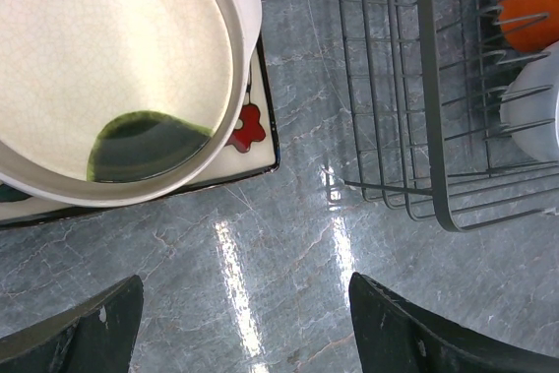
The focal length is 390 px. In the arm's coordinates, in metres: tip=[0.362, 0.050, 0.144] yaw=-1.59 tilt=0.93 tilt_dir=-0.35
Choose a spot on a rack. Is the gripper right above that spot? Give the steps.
Rack: pixel (433, 65)
Spot straight below the gripper: (170, 259)
Gap right in the image ~ 0.125 m
Gap up in the image ~ 0.113 m
Image right, in the arm's axes = (cos(yaw), sin(yaw)) = (cos(-1.59), sin(-1.59)) = (-0.019, -1.000)
Image up, in the arm's axes = (-sin(yaw), cos(yaw)) = (1.000, -0.019)
Move = gap right * image right + gap up * image up = 0.125 * (-0.019, -1.000) + 0.113 * (1.000, -0.019) = (0.111, -0.127) m
New position = tip + move = (0.362, 0.050) + (0.111, -0.127) = (0.473, -0.077) m
Length of the move = sqrt(0.111**2 + (-0.127)**2) = 0.169 m
Lined up (within 0.02 m)? 0.169 >= 0.02, so no
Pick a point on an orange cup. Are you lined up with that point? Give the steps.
Orange cup: pixel (537, 35)
Spot straight below the gripper: (170, 259)
Gap right in the image ~ 0.350 m
Gap up in the image ~ 0.209 m
Image right, in the arm's axes = (cos(yaw), sin(yaw)) = (cos(-1.59), sin(-1.59)) = (-0.019, -1.000)
Image up, in the arm's axes = (-sin(yaw), cos(yaw)) = (1.000, -0.019)
Move = gap right * image right + gap up * image up = 0.350 * (-0.019, -1.000) + 0.209 * (1.000, -0.019) = (0.202, -0.354) m
New position = tip + move = (0.362, 0.050) + (0.202, -0.354) = (0.564, -0.304) m
Length of the move = sqrt(0.202**2 + (-0.354)**2) = 0.408 m
Lined up (within 0.02 m)? 0.408 >= 0.02, so no
